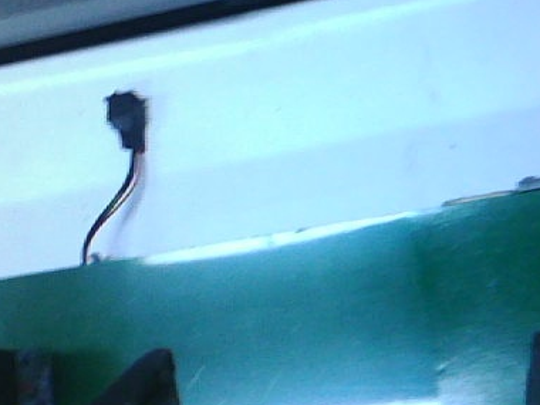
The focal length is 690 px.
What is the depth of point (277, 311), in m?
0.30
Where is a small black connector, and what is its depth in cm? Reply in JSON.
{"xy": [127, 110], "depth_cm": 42.1}
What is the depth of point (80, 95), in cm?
45.1
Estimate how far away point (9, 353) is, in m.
0.30
